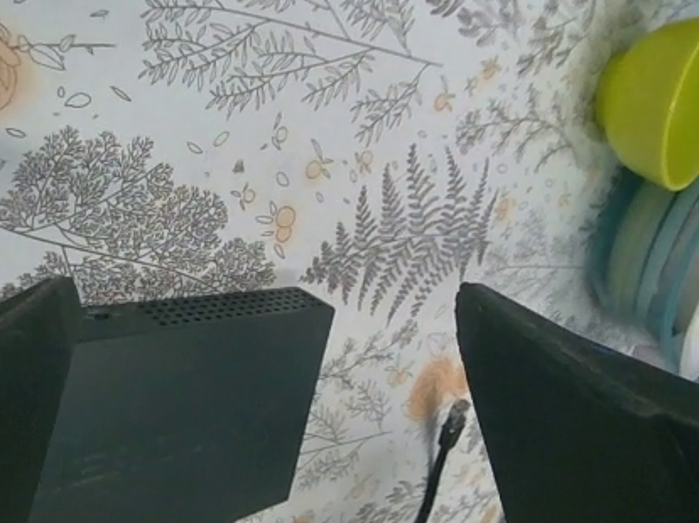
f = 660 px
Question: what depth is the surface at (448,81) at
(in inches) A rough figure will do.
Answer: 13 in

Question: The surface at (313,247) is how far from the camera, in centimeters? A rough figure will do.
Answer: 30 cm

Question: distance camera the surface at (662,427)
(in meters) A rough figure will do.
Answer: 0.08 m

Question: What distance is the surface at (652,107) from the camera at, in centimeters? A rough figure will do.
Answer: 41 cm

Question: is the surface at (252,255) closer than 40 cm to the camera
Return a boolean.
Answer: true

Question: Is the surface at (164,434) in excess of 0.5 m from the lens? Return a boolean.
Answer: false

